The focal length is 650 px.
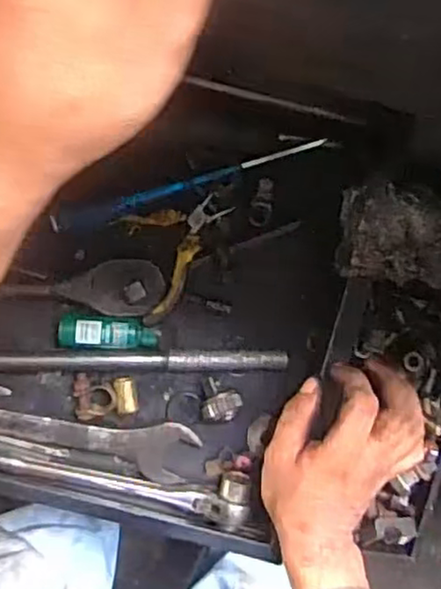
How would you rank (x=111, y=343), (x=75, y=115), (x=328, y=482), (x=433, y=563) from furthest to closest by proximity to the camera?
(x=433, y=563) → (x=111, y=343) → (x=328, y=482) → (x=75, y=115)

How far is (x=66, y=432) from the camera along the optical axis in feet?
1.649

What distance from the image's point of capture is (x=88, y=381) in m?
0.509

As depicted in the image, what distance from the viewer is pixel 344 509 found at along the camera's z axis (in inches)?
18.04

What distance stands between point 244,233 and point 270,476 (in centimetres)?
17.9

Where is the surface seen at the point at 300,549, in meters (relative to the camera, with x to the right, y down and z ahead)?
(0.055, 0.174, 0.461)

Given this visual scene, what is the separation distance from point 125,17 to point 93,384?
0.398 meters

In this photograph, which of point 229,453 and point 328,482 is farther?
point 229,453

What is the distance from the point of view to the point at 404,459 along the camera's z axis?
48.7 centimetres

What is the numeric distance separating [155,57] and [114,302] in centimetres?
35.2

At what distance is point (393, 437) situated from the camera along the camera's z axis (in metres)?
0.453

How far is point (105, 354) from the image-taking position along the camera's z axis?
0.492 m

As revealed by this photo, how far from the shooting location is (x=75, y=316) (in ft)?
1.610

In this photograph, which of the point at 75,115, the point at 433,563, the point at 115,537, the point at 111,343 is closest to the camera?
the point at 75,115

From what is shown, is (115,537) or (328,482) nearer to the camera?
(328,482)

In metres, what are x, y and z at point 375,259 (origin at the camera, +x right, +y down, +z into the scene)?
(0.105, -0.024, 0.446)

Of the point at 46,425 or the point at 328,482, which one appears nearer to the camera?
the point at 328,482

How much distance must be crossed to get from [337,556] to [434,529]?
92.5 cm

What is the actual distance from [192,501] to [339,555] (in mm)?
115

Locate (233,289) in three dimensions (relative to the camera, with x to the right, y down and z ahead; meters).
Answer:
(0.010, -0.004, 0.509)

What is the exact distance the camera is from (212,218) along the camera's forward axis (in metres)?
0.494

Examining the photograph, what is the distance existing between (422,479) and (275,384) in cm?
13.7

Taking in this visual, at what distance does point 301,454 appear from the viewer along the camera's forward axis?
0.460 m
